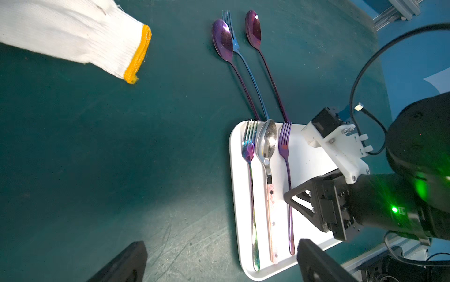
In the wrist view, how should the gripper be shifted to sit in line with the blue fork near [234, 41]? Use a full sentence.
The sideways and vertical offset from the gripper's axis to the blue fork near [234, 41] is 0.7 in right and 4.6 in up.
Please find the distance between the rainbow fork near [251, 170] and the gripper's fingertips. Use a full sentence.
The rainbow fork near [251, 170] lies roughly 6.2 in from the fingertips.
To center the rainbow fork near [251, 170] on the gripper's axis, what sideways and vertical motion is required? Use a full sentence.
Aligning the claw with the rainbow fork near [251, 170] in gripper coordinates takes 1.7 in right and 2.1 in down.
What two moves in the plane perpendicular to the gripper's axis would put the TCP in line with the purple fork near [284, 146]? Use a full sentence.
The alignment correction needed for the purple fork near [284, 146] in gripper coordinates is 4.3 in right and 1.5 in down.
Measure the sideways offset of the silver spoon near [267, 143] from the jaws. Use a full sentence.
In the left-right direction, the silver spoon near [267, 143] is displaced from the claw by 2.8 in right.
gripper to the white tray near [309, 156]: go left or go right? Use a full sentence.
With the gripper as reference, the white tray near [309, 156] sits to the right.
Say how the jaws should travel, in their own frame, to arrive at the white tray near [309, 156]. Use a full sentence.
The fingertips will meet the white tray near [309, 156] after a gripper-frame move of 6.8 in right, 2.7 in down and 8.3 in forward.
